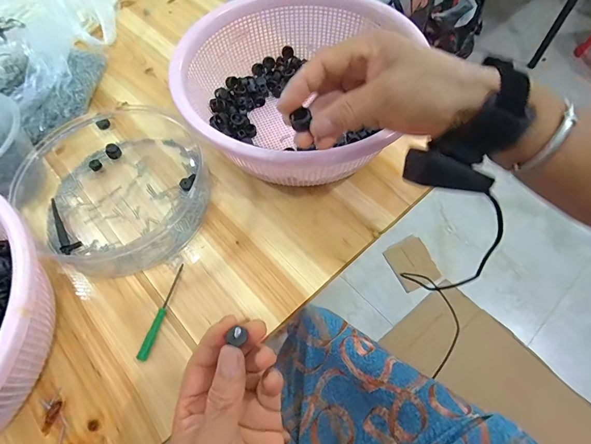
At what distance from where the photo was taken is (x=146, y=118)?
47.9cm

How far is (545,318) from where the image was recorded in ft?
3.73

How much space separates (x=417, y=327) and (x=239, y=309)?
0.74 metres

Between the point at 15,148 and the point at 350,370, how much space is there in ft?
1.89

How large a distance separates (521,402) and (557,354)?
23.3 centimetres

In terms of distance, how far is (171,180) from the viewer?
1.388 ft

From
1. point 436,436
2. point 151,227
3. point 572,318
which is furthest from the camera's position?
point 572,318

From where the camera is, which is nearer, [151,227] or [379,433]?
[151,227]

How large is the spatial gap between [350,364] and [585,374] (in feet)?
3.32

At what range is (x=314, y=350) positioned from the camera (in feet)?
2.03

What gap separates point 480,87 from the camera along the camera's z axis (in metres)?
0.23

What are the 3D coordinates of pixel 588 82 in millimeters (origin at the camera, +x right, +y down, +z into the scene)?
(1429, -682, 1678)

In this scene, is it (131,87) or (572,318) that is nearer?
(131,87)

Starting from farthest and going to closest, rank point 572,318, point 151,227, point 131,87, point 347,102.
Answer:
1. point 572,318
2. point 131,87
3. point 151,227
4. point 347,102

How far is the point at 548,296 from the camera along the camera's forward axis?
3.776 feet

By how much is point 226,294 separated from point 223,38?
0.34 metres

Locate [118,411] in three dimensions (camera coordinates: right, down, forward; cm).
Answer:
(-15.8, 16.9, 30.7)

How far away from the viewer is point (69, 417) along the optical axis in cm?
30.6

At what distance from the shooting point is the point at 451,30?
5.187 ft

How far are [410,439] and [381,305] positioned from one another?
2.189 ft

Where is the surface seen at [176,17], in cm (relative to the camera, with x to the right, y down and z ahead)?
(-20.8, -35.7, 60.0)

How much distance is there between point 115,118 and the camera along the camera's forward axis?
482 mm

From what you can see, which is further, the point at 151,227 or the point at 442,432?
the point at 442,432
